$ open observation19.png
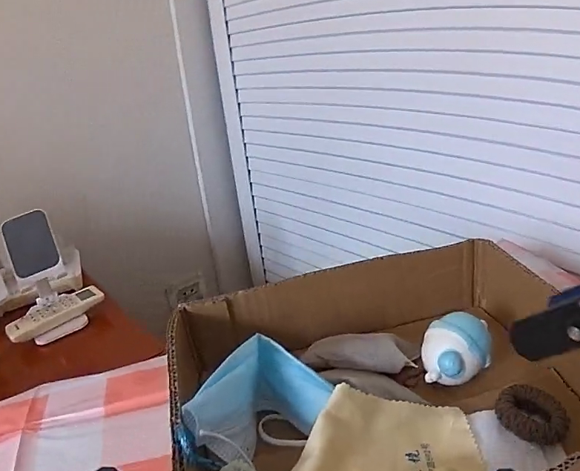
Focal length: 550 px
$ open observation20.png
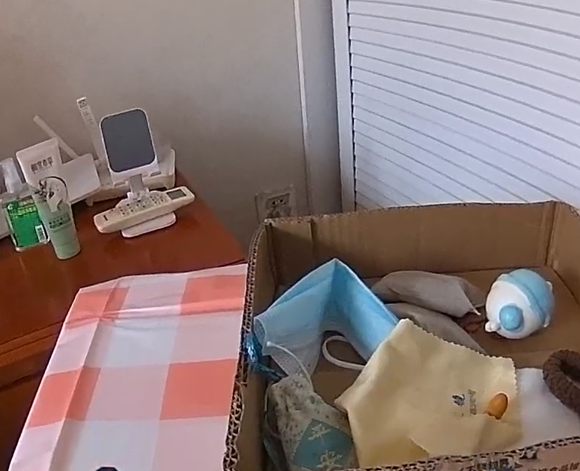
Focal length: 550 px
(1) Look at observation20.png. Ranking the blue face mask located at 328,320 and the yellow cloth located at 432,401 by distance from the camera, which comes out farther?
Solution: the blue face mask
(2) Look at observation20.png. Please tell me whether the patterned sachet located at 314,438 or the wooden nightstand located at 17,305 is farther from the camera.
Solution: the wooden nightstand
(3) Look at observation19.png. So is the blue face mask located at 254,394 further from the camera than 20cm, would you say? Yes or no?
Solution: yes
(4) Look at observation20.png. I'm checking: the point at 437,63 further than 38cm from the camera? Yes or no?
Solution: yes
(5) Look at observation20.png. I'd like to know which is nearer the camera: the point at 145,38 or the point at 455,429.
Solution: the point at 455,429
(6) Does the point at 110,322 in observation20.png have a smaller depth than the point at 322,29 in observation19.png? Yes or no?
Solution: yes
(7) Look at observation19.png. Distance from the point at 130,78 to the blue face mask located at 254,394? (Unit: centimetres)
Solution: 74.9cm
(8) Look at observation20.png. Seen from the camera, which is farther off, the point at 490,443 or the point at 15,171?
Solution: the point at 15,171
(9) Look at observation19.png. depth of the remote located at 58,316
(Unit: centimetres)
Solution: 65.2cm
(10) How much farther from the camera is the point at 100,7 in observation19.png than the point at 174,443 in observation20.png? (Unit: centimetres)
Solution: 52.6cm
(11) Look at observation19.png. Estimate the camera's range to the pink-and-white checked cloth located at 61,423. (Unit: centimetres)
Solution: 39.7cm
